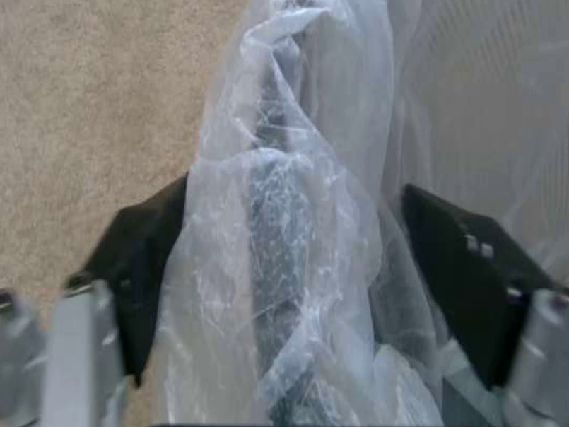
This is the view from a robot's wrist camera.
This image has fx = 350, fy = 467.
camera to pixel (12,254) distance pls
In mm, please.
338
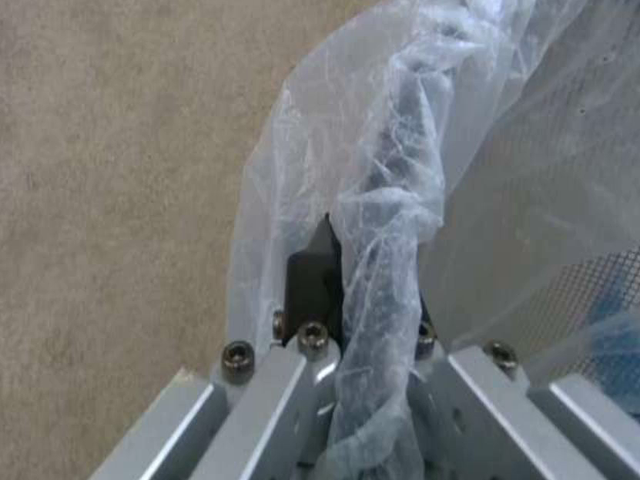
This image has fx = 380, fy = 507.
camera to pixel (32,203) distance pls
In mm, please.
385
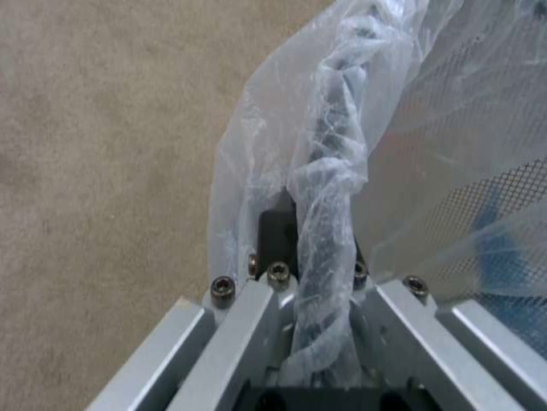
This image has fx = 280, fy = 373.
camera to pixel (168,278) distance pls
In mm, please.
401
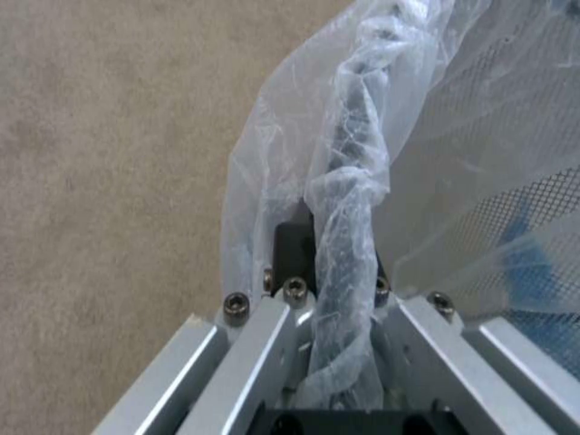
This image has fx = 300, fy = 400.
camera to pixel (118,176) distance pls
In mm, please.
430
